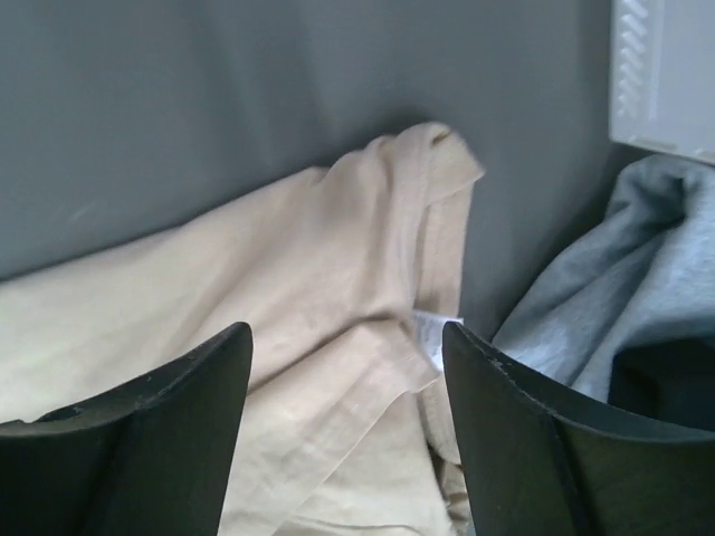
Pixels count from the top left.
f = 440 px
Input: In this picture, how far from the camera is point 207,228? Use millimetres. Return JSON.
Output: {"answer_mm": 201}
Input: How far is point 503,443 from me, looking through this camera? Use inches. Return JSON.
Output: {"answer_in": 3.6}
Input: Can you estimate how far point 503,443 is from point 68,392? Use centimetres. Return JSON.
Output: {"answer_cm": 23.2}
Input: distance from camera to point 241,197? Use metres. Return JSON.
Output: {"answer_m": 0.199}
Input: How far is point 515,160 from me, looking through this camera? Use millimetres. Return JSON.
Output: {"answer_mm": 209}
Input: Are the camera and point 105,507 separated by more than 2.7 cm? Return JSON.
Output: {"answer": true}
